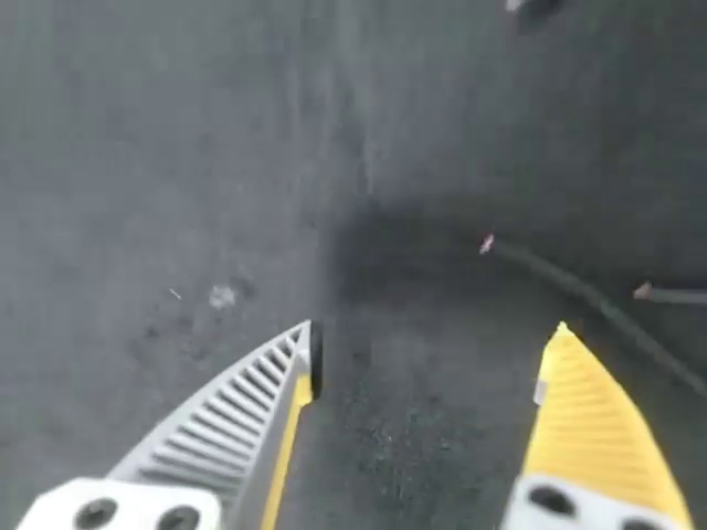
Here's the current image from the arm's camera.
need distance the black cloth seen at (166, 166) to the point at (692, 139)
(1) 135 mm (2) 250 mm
(1)
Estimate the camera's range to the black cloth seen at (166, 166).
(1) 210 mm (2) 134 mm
(2)
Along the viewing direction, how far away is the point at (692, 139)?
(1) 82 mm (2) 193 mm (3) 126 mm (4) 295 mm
(3)
